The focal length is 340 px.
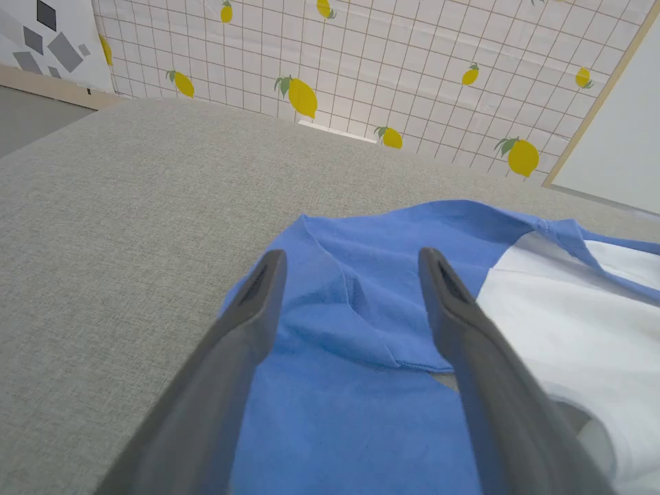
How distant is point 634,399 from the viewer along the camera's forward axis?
0.477 feet

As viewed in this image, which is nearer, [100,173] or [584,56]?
[100,173]

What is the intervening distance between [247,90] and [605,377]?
924 millimetres

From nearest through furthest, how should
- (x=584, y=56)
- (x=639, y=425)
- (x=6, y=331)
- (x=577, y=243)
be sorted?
(x=639, y=425) → (x=6, y=331) → (x=577, y=243) → (x=584, y=56)

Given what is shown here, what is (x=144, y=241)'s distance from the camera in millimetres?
214

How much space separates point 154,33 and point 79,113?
0.391m

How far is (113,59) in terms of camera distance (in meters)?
0.899

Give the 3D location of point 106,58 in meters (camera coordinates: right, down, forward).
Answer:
(-0.615, -0.524, 0.899)

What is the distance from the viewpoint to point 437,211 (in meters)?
0.261

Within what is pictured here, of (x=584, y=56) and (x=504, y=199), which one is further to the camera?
(x=584, y=56)

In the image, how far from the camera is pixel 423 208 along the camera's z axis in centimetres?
26.3

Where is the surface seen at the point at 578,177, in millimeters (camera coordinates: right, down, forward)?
(765, -218, 980)

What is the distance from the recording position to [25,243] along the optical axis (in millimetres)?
204

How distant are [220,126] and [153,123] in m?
0.065

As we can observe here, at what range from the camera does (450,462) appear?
14.5cm

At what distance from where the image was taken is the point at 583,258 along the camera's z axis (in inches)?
8.88

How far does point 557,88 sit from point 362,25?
17.85 inches

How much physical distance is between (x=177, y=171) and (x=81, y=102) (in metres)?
1.064

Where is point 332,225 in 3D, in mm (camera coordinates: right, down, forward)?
(2, -16, 236)

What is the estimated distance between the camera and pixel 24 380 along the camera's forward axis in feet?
0.485

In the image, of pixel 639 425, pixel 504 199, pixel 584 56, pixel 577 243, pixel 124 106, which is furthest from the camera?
pixel 584 56

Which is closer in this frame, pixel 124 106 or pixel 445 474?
pixel 445 474

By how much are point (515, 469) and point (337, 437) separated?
109 millimetres
